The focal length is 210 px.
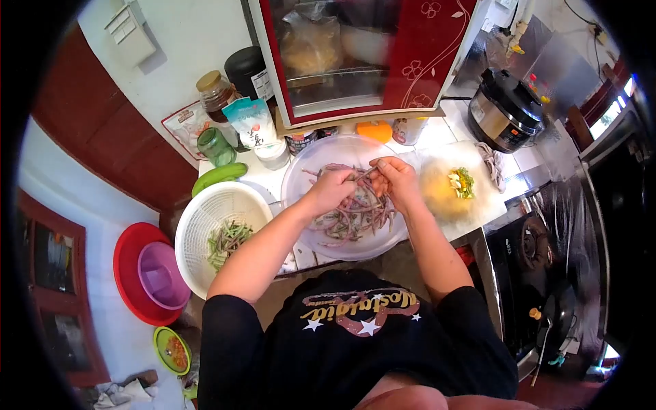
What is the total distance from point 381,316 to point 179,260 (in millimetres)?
512

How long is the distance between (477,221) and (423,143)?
319 millimetres

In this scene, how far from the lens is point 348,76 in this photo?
0.65m

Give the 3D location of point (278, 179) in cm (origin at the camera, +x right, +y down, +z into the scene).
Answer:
(-18.1, -7.9, 60.9)

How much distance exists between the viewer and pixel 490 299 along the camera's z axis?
746mm

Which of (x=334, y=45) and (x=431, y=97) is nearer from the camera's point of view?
(x=334, y=45)

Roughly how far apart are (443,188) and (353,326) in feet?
1.69

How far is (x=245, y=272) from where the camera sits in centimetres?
28.2

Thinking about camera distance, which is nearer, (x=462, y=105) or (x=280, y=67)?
(x=280, y=67)

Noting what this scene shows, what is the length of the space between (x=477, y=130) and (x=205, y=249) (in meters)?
1.05

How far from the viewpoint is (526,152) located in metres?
0.73

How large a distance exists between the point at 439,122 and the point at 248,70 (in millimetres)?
698

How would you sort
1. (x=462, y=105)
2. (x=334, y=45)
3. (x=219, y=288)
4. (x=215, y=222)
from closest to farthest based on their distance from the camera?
(x=219, y=288) < (x=334, y=45) < (x=215, y=222) < (x=462, y=105)

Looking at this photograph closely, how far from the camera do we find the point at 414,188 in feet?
1.21

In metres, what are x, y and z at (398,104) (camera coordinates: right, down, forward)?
(0.152, -0.259, 0.477)

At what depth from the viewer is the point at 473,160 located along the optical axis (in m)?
0.64

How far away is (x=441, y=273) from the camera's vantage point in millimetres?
338

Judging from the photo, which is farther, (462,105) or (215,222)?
(462,105)

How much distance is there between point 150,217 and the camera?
1188mm

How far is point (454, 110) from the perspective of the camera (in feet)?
2.52

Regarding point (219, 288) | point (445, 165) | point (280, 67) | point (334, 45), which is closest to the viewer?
point (219, 288)

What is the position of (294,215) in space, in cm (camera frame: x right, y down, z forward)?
(-7.0, 1.5, 32.8)

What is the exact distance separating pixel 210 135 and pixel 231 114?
0.411 feet
